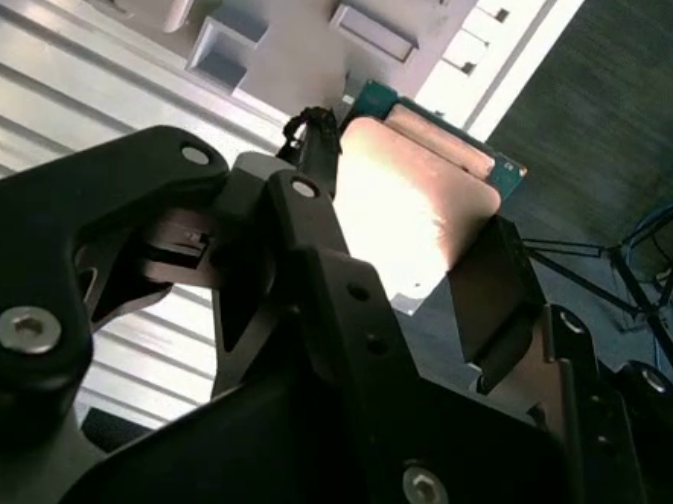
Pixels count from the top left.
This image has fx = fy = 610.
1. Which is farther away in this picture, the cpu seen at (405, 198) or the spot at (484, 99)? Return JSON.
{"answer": "spot at (484, 99)"}
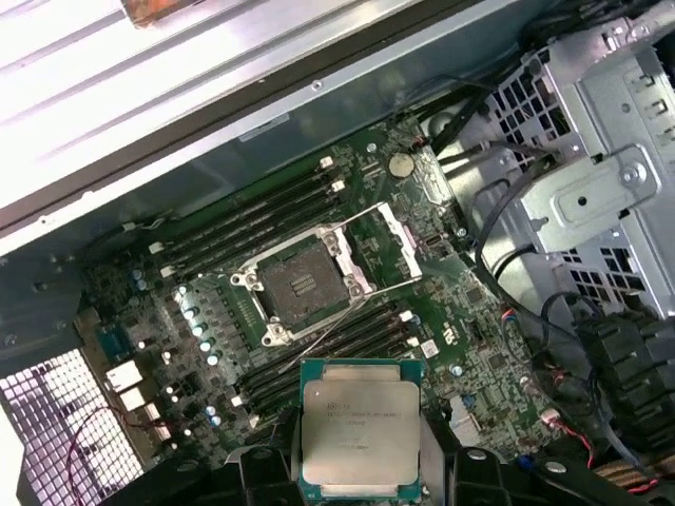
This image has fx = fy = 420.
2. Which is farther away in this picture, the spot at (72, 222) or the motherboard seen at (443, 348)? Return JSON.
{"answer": "motherboard seen at (443, 348)"}
